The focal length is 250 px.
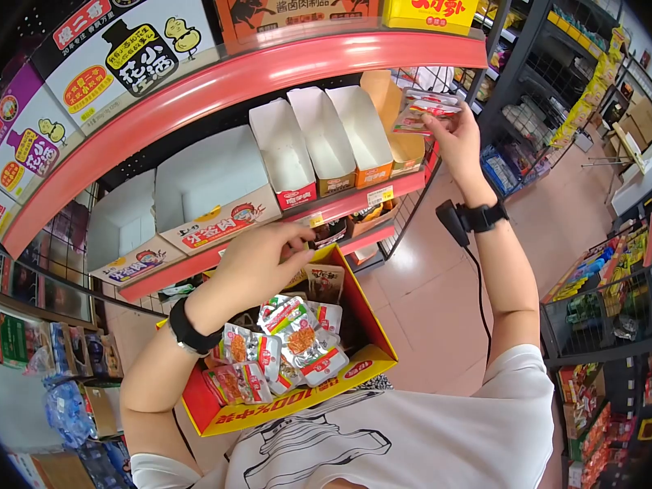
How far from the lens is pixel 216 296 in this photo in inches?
8.64

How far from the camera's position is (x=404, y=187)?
50.8cm

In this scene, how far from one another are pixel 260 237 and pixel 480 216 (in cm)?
27.2

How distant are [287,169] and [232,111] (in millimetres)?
209

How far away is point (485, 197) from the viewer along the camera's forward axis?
10.65 inches

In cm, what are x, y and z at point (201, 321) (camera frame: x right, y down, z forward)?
(-11.8, 7.3, 20.9)

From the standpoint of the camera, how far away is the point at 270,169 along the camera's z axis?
49.6cm

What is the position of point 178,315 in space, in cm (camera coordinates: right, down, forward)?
(-14.7, 7.1, 21.1)

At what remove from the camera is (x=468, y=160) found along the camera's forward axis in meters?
0.268

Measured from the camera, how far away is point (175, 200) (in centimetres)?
43.6

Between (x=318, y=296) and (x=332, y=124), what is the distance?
0.350 meters

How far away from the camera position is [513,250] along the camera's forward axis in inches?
10.30

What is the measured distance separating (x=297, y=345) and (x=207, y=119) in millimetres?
523

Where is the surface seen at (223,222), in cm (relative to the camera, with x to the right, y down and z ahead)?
(-17.0, -3.6, 39.1)

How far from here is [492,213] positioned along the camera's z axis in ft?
0.882

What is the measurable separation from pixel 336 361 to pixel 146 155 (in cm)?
61.6

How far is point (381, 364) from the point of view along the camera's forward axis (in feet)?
1.084
